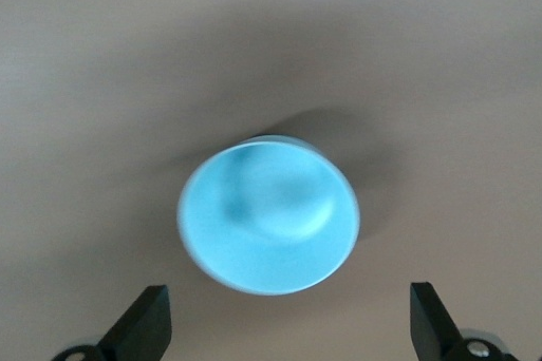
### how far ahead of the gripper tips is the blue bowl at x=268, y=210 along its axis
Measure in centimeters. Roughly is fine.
~16 centimeters

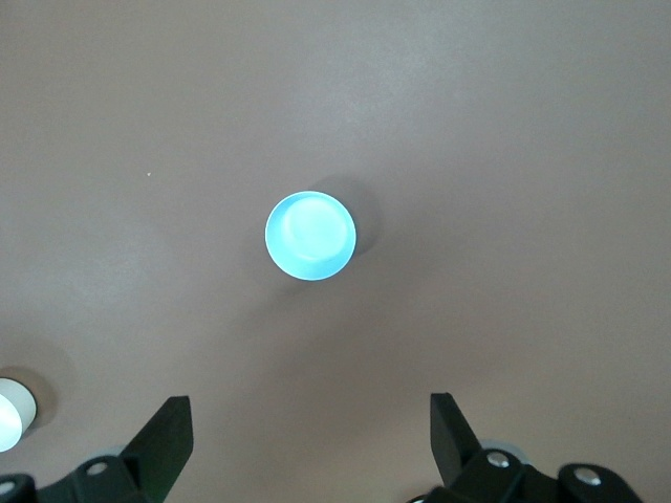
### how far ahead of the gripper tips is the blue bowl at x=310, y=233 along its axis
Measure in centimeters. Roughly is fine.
~42 centimeters

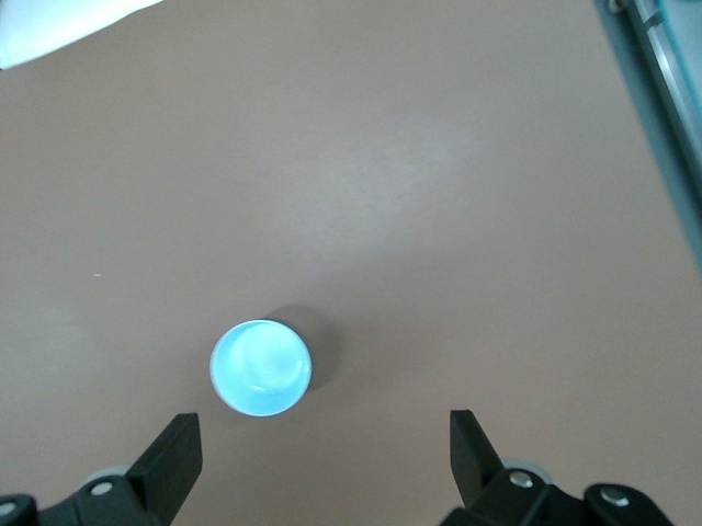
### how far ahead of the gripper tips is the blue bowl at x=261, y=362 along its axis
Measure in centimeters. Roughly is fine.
~39 centimeters

